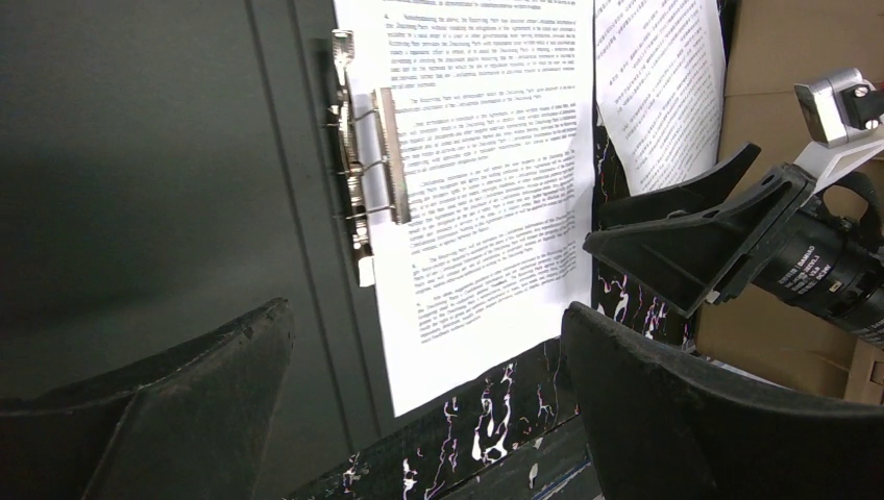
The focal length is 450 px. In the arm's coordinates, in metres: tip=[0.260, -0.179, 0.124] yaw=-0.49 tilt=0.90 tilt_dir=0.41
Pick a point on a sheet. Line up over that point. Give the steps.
Sheet: pixel (483, 63)
Spot straight below the gripper: (300, 252)
Error right in the image ≈ 0.121 m
Error up in the image ≈ 0.105 m
Image right, in the arm's axes = (cos(yaw), sin(yaw)) = (cos(-0.49), sin(-0.49)) = (0.882, -0.471)
Image up, in the arm's axes = (-sin(yaw), cos(yaw)) = (0.471, 0.882)
Move = error right × image right + error up × image up = 0.121 × (0.882, -0.471) + 0.105 × (0.471, 0.882) = (0.156, 0.036) m
Goal = tip + move = (0.260, -0.179) + (0.156, 0.036) = (0.416, -0.143) m
Distance to move = √(0.156² + 0.036²) = 0.160 m
Lined up to begin with (within 0.02 m)? 0.160 ≥ 0.02, so no
